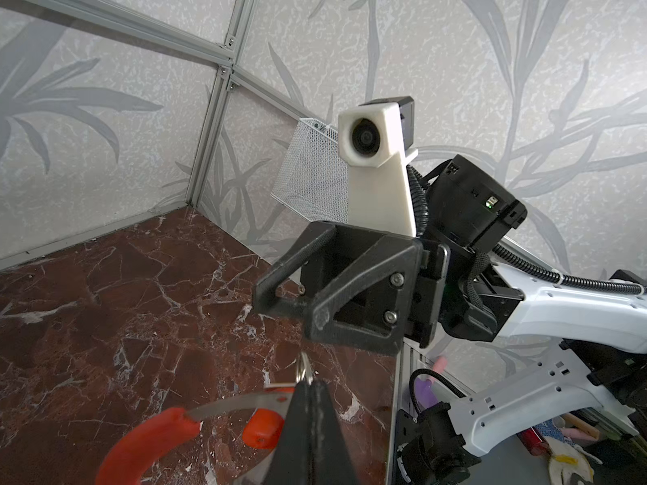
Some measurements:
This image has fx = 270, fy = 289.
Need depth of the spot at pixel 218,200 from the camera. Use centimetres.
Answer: 82.3 cm.
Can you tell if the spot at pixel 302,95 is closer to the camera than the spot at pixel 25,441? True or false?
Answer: False.
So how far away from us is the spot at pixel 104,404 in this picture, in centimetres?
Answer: 36.0 cm.
